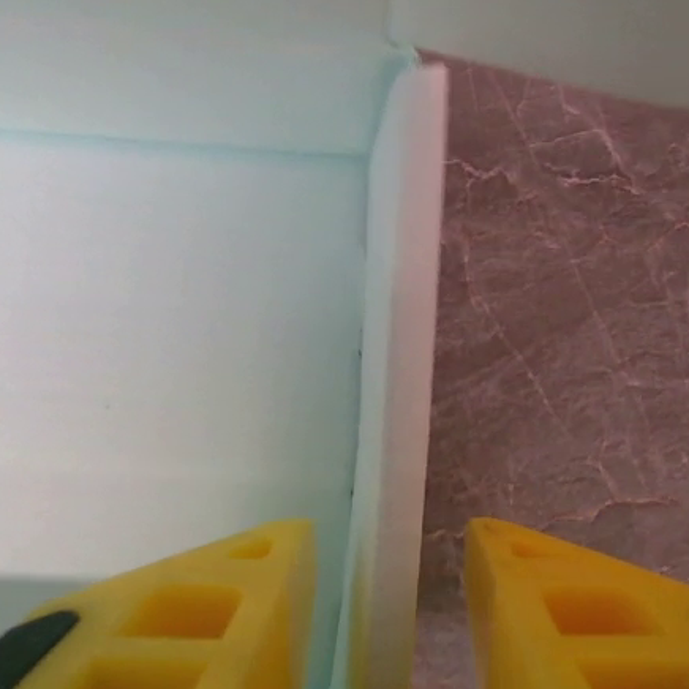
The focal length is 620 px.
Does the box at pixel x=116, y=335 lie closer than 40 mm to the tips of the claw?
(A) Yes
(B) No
B
